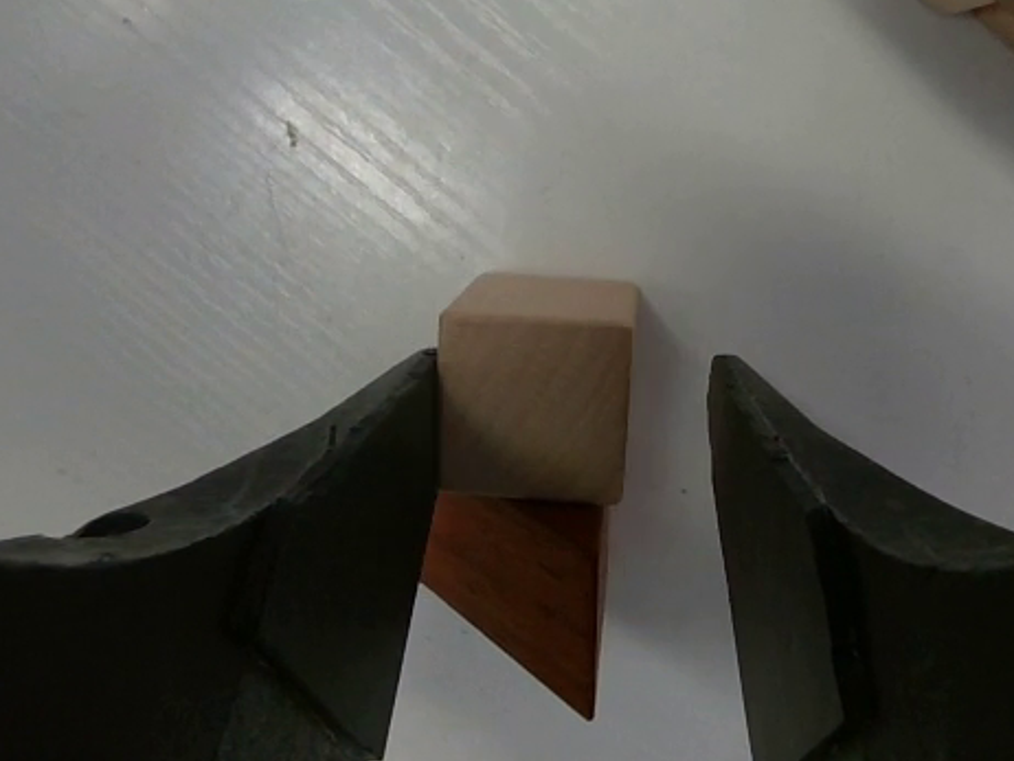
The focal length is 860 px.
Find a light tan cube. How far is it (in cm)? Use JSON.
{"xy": [532, 349], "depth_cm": 13.2}
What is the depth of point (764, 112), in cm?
15.1
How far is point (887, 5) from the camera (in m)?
0.146
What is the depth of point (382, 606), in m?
0.110
